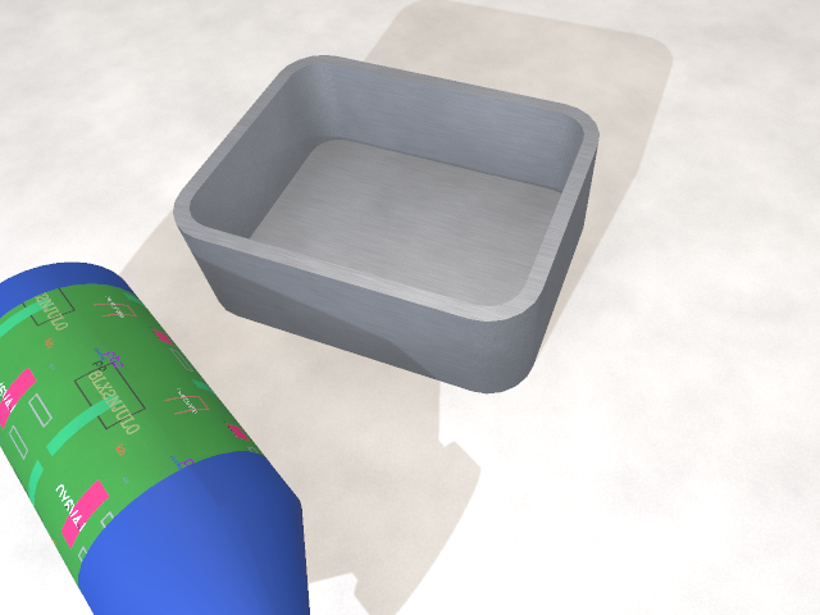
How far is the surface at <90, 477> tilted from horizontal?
roughly 17°
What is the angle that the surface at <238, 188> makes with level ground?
roughly 90°
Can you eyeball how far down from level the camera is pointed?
roughly 55°
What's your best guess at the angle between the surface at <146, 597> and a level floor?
roughly 42°
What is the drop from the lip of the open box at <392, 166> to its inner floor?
roughly 1.9 in
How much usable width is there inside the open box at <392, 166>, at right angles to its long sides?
roughly 4.5 in
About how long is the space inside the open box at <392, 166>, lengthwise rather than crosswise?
roughly 5.8 in
